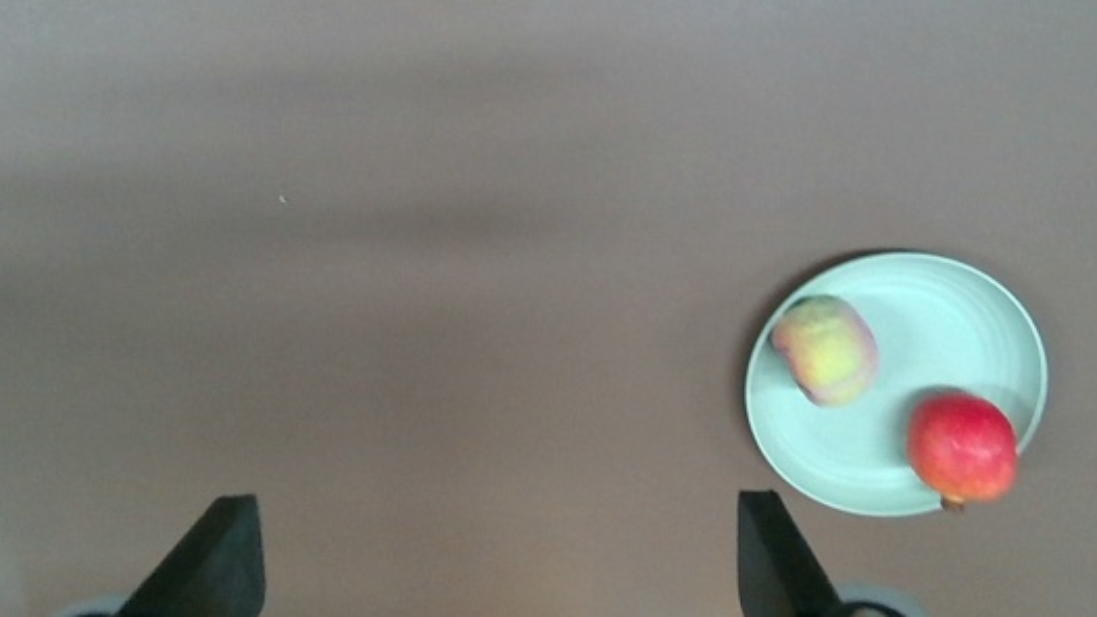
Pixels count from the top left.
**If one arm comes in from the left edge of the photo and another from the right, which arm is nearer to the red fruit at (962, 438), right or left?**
right

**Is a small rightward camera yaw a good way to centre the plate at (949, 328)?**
yes

